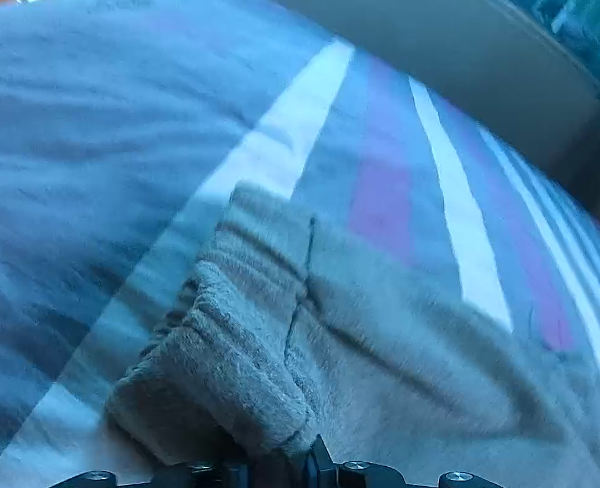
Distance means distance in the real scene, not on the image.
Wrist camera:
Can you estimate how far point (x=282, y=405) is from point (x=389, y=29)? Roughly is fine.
1717 mm
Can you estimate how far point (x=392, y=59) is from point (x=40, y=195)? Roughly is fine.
1632 mm
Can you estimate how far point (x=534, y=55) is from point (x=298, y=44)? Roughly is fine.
1295 mm
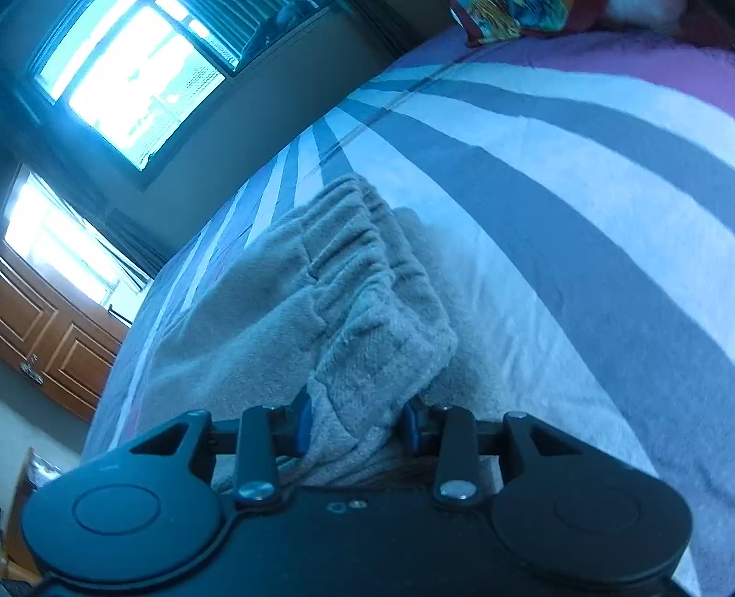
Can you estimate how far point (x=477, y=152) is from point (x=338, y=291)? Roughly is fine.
177 mm
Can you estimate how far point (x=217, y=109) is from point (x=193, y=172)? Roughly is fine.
370 mm
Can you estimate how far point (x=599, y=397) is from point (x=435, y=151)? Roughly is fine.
254 mm
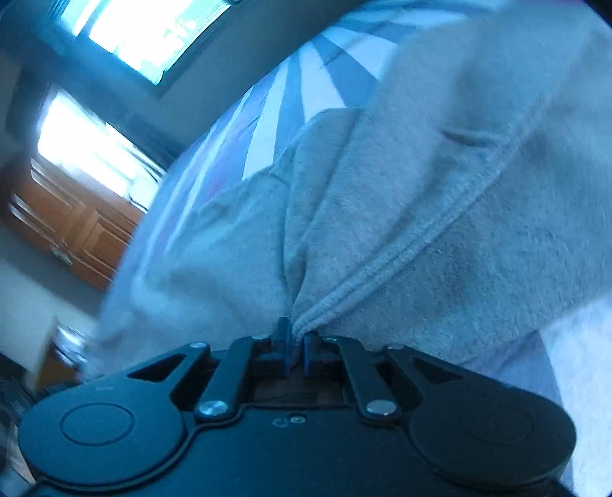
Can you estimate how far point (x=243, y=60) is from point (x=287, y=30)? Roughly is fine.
322 mm
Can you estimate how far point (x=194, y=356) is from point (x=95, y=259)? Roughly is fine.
2106 mm
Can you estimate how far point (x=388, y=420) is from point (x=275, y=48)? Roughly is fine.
1822 mm
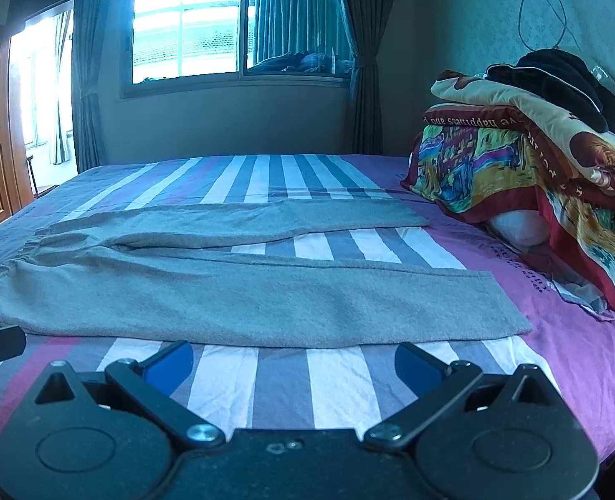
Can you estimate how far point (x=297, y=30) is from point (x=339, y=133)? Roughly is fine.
861 mm
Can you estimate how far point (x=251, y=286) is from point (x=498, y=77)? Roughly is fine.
811 mm
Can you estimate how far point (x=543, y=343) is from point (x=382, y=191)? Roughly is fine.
618 mm
